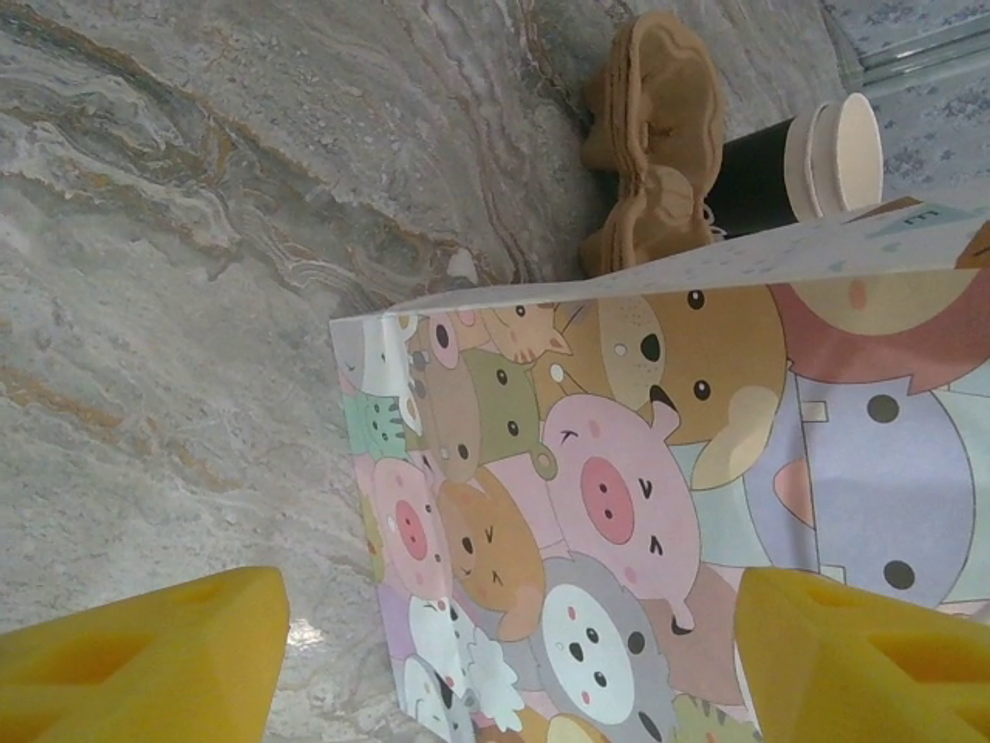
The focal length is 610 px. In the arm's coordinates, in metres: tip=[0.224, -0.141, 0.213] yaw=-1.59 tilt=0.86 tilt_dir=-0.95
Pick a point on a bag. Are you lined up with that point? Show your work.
Bag: at (582, 455)
Where the gripper would land, going straight down: (169, 466)
Offset right in the picture ≈ 0.083 m
Offset up in the picture ≈ 0.011 m
Picture right, in the arm's axes = (cos(yaw), sin(yaw)) = (cos(-1.59), sin(-1.59)) = (-0.019, -1.000)
Picture up, in the arm's axes = (-sin(yaw), cos(yaw)) = (1.000, -0.019)
Move = offset right × picture right + offset up × picture up = 0.083 × (-0.019, -1.000) + 0.011 × (1.000, -0.019) = (0.009, -0.083) m
New position = tip + move = (0.224, -0.141) + (0.009, -0.083) = (0.233, -0.224) m
Distance to move = √(0.009² + (-0.083)²) = 0.083 m
Lined up (within 0.02 m)? 0.083 ≥ 0.02, so no
